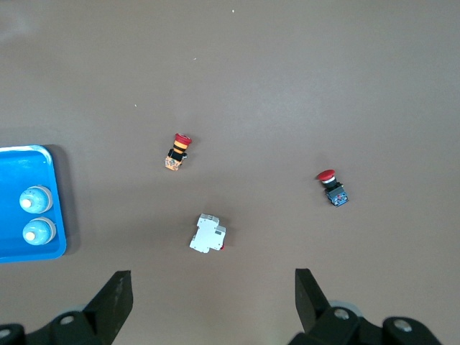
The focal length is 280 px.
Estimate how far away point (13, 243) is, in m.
0.660
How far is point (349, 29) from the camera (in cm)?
58.8
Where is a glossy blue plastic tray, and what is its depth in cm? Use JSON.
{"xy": [26, 165], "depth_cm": 63.6}
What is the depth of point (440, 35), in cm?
58.5
